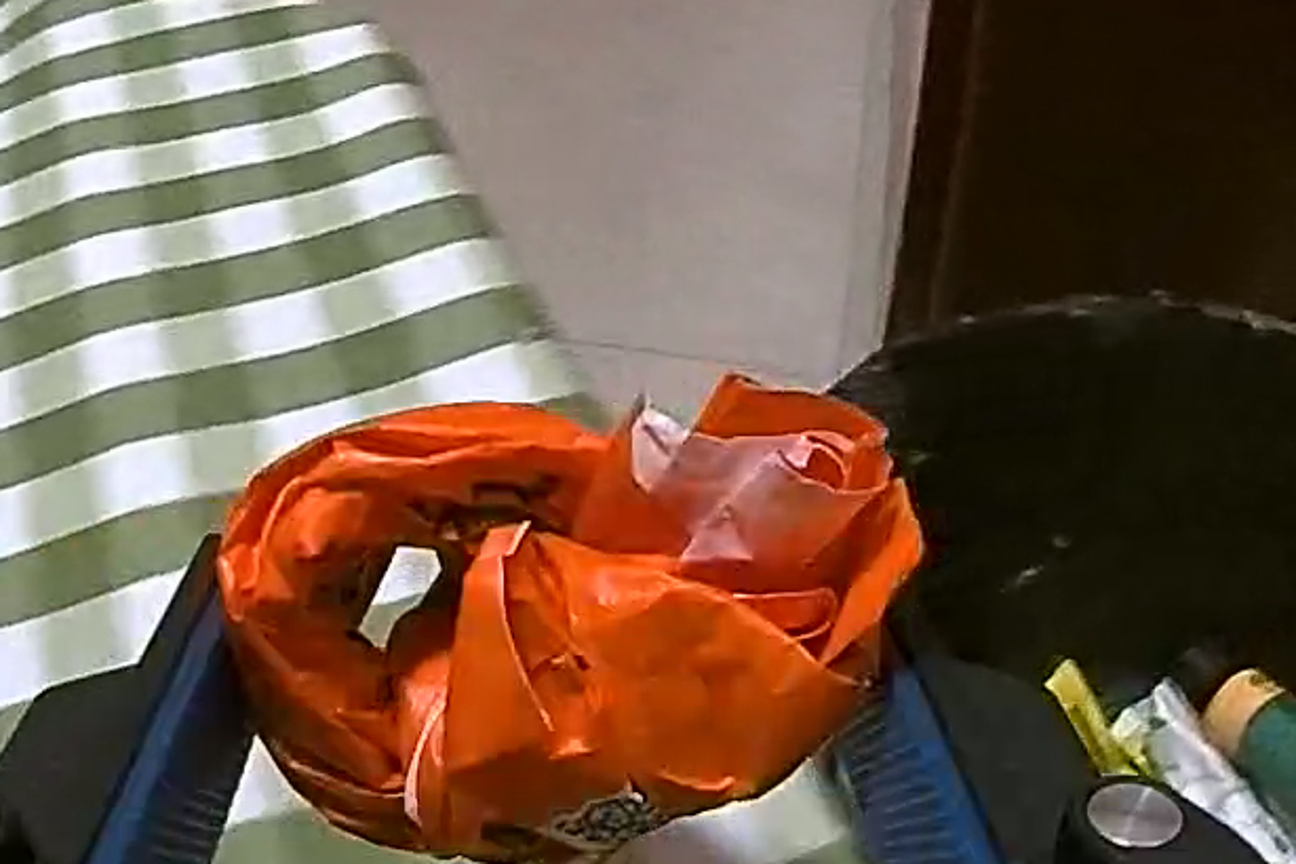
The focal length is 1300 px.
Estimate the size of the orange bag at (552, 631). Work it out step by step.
Actual size: about 5.3 cm
Endpoints: (239, 664), (891, 597)
Apparent size = sqrt((891 - 239)^2 + (664 - 597)^2) = 655 px
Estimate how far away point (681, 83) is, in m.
1.287
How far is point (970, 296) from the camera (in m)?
0.651
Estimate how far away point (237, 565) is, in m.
0.102
